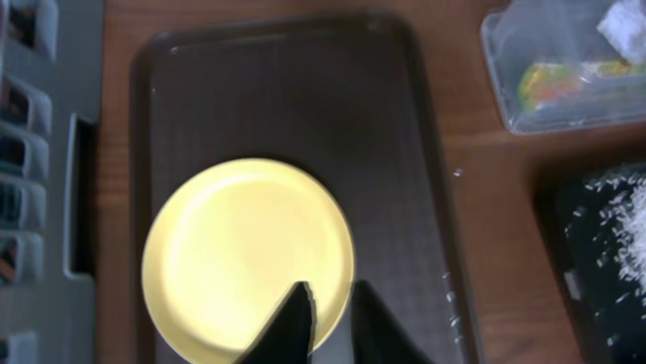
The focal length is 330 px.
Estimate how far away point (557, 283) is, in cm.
30.5
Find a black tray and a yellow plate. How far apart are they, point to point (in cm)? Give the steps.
Black tray: at (299, 92), depth ≈ 34.5 cm
Yellow plate: at (249, 233), depth ≈ 31.1 cm
Difference in the image plane ≈ 14.9 cm
Depth difference = 34.5 - 31.1 = 3.4 cm
Total distance = √(difference in the image plane² + depth difference²) = √(14.9² + 3.4²) = 15.3 cm
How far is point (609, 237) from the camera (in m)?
0.312
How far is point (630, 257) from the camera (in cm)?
30.8
